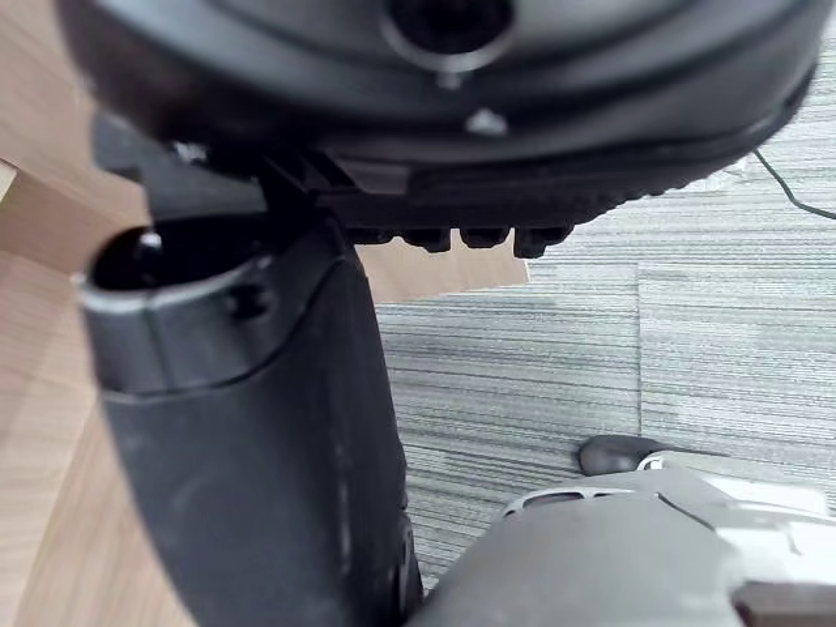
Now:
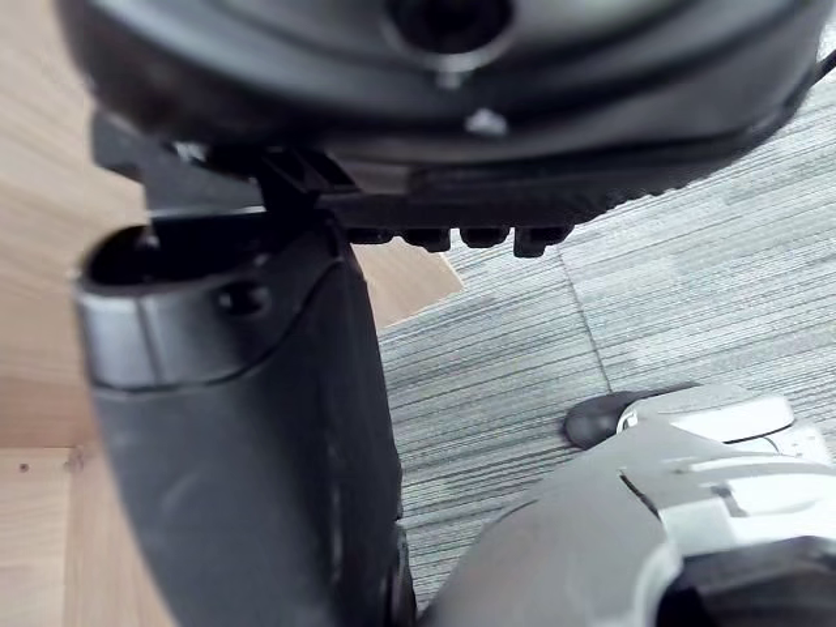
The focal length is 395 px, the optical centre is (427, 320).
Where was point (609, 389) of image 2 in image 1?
[638, 433]
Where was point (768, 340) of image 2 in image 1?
[825, 447]
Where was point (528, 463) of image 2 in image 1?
[530, 470]
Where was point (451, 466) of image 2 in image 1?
[455, 444]
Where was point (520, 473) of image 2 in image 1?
[519, 477]
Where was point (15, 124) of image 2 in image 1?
out of view
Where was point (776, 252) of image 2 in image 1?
out of view
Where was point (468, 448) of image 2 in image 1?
[476, 434]
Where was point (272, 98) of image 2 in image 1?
on the gripper
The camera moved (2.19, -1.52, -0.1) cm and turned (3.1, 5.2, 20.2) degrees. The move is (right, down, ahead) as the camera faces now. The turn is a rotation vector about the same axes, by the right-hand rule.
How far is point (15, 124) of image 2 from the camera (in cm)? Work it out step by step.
Match in image 1: out of view, so can't triangulate
Estimated depth ≈ 20.4 cm
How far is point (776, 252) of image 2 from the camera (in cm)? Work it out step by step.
Match in image 1: out of view, so can't triangulate
Estimated depth ≈ 54.9 cm
